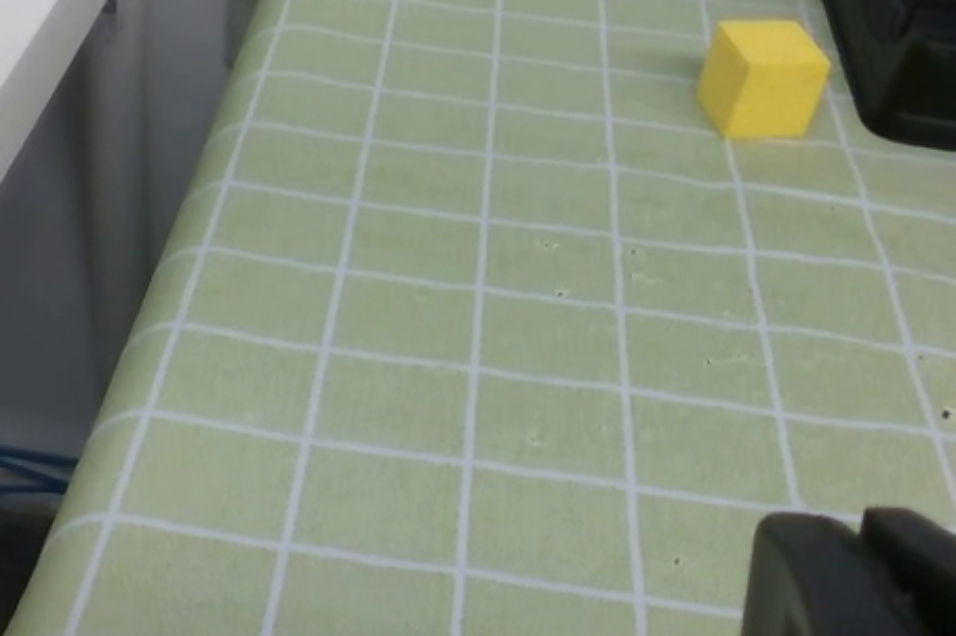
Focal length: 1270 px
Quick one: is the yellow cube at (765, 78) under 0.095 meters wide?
Yes
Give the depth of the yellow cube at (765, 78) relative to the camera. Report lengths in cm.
I'd say 52.6 centimeters.
